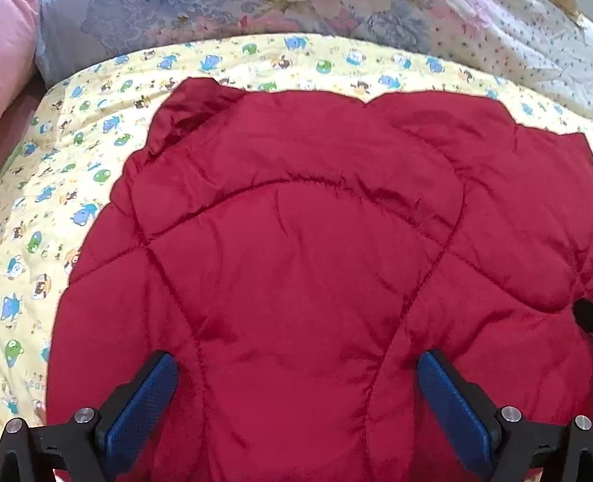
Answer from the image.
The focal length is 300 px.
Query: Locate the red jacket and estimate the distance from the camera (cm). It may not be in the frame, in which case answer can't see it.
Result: column 293, row 285, 12 cm
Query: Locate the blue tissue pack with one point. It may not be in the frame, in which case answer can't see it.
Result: can't see it
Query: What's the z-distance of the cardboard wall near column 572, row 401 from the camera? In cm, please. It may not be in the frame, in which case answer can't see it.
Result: can't see it
